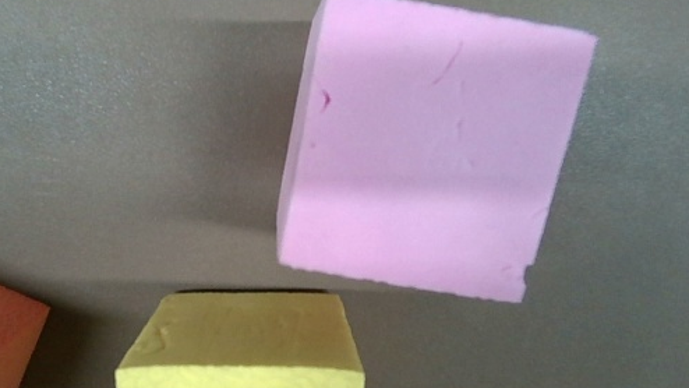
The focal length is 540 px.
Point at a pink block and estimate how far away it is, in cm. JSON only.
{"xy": [435, 112], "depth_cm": 12.0}
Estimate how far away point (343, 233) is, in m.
0.126
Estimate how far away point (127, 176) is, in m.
0.181
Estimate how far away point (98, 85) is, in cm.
17.4
